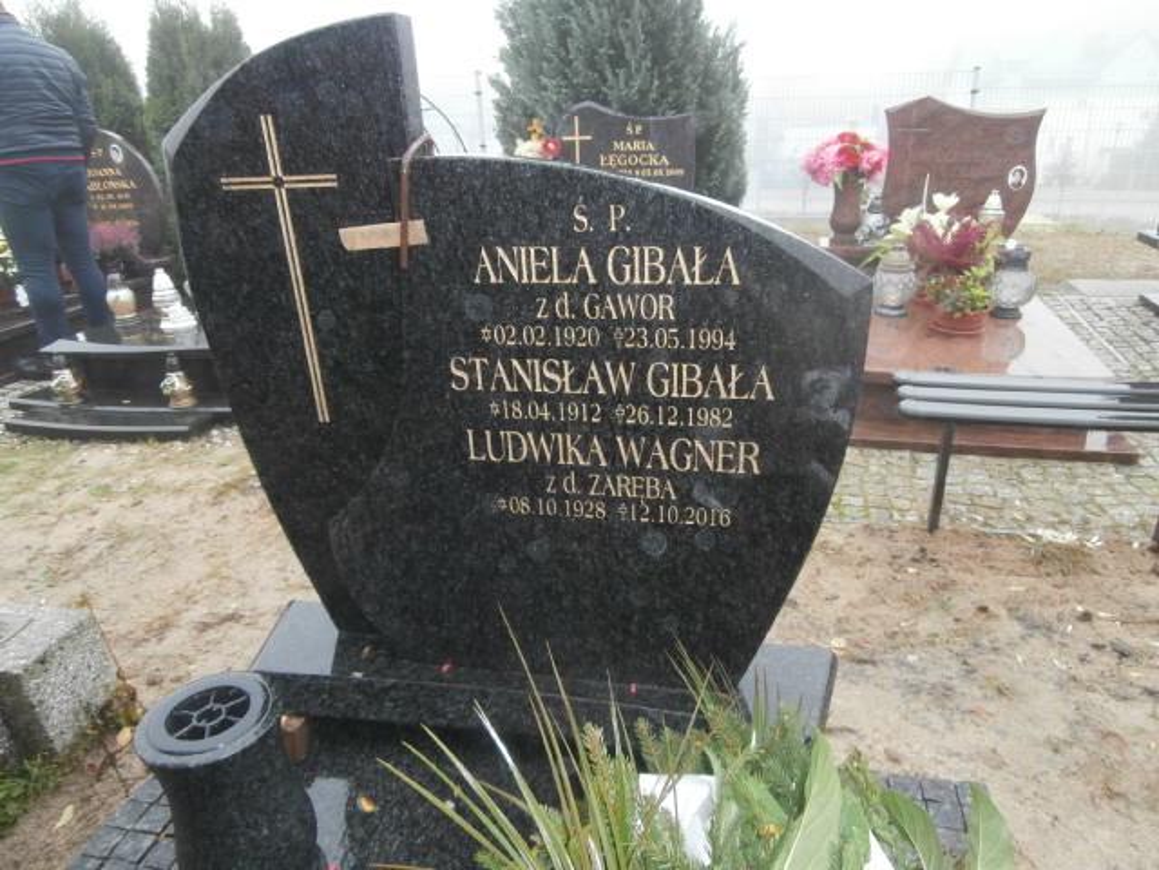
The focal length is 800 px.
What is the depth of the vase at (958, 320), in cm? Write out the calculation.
Endpoints: (929, 321), (985, 324)
Physical span ≈ 23.3 cm
Apparent span = √((985 − 929)² + (324 − 321)²) = 56 px
Distance = focal length × physical span ÷ apparent span = 800 × 23.3 ÷ 56 = 332.9 cm
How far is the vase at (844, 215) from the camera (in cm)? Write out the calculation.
Endpoints: (848, 174), (844, 248)
Physical span ≈ 39.3 cm
Apparent span = √((848 − 844)² + (248 − 174)²) = 74 px
Distance = focal length × physical span ÷ apparent span = 800 × 39.3 ÷ 74 = 424.9 cm
